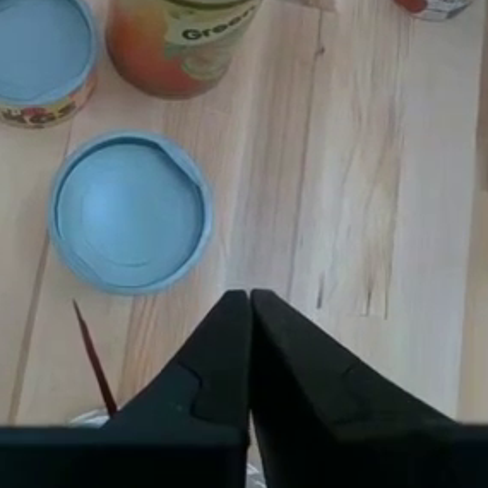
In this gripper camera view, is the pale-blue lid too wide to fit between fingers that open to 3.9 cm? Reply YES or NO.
YES

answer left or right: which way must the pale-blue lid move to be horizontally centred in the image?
right

